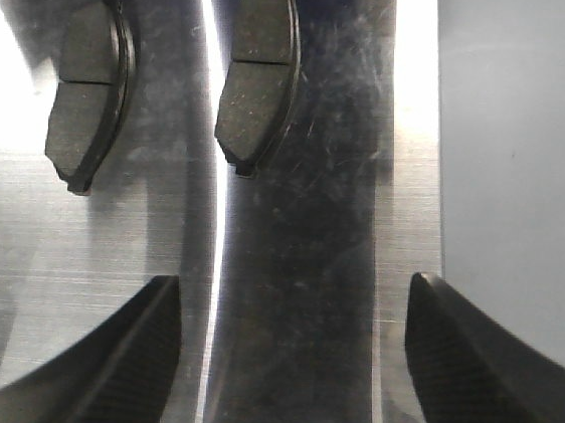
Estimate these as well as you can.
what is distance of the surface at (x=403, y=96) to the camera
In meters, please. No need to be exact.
0.24 meters
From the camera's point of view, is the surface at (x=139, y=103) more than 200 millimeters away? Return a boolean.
true
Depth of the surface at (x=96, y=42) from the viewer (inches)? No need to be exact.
11 inches
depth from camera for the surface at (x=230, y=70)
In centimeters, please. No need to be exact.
25 centimeters
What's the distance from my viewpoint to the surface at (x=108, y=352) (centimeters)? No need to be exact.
8 centimeters
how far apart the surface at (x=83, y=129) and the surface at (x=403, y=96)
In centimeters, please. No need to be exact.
17 centimeters
